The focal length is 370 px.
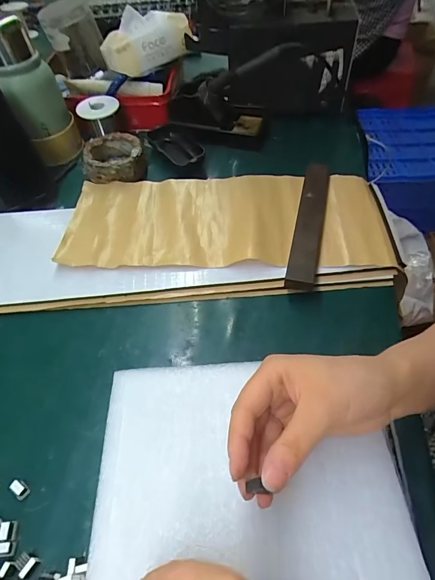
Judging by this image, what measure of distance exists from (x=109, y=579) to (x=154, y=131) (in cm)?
55.3

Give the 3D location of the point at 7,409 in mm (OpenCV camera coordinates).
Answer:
(-196, 111, 340)

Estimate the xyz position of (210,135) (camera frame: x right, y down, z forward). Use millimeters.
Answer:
(-11, -242, 570)

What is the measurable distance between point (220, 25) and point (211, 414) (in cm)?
55.6

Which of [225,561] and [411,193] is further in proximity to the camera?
[411,193]

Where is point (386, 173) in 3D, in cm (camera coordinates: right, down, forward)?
(45.8, -31.4, 98.7)

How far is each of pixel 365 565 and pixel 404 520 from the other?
0.125 ft

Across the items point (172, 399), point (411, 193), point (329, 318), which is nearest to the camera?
point (172, 399)

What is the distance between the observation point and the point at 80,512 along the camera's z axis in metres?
0.289

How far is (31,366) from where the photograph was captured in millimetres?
364

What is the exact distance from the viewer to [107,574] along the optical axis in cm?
22.8

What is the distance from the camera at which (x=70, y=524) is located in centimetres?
28.4

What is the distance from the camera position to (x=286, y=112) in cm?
59.5

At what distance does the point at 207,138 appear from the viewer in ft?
1.866

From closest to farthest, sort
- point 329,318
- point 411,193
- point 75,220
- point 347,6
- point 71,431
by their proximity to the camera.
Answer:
point 71,431 → point 329,318 → point 75,220 → point 347,6 → point 411,193

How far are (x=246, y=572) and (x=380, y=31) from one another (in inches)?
56.70

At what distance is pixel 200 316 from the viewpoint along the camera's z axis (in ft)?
1.294

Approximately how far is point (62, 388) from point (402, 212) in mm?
1051

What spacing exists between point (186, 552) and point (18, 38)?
1.913ft

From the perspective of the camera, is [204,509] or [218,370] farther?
[218,370]

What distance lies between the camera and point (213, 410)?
288 mm

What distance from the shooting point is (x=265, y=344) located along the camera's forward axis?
1.230 feet

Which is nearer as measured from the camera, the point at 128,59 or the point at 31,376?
the point at 31,376
